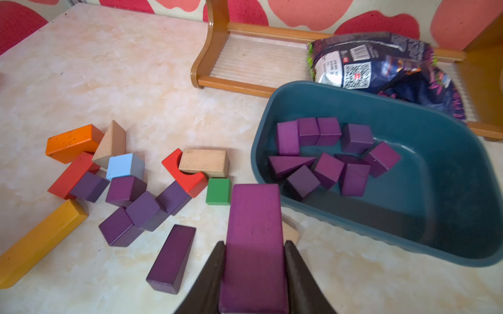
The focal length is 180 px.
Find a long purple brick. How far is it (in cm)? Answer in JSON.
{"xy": [254, 291], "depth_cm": 7.3}
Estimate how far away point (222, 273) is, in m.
0.08
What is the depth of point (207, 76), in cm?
31.9
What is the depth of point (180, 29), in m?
0.44
